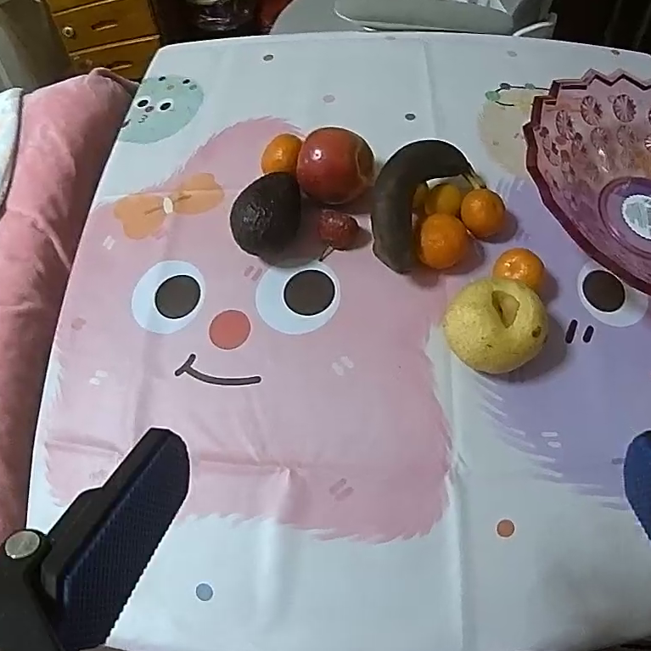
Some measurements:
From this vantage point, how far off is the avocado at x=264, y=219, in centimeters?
About 39.1 cm.
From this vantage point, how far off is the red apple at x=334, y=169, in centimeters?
About 41.0 cm.
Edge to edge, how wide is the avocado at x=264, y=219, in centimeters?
About 5.6 cm.
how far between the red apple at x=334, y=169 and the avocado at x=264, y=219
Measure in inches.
About 2.8 in.
